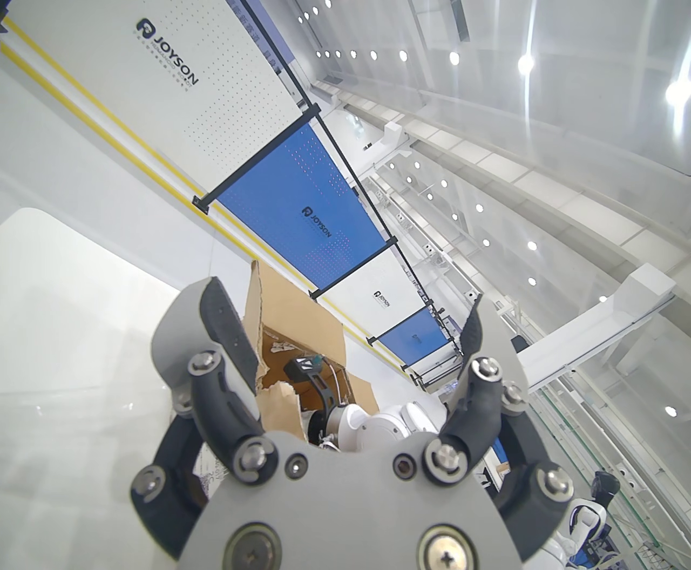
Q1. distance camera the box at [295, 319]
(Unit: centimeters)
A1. About 52.0 cm.

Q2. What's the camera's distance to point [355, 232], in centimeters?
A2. About 262.2 cm.

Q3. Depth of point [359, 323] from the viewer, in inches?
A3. About 142.0 in.

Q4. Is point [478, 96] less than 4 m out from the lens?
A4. Nope.

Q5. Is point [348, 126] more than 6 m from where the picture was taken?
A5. Yep.

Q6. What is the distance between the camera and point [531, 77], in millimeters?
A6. About 6478 mm.

